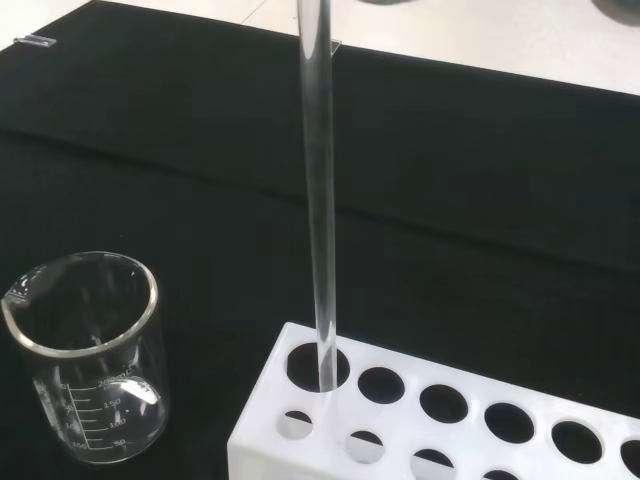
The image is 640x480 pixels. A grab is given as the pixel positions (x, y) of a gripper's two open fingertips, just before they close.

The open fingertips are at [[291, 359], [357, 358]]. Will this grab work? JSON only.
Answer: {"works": true}

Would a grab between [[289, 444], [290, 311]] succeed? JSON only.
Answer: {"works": false, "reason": "misses"}

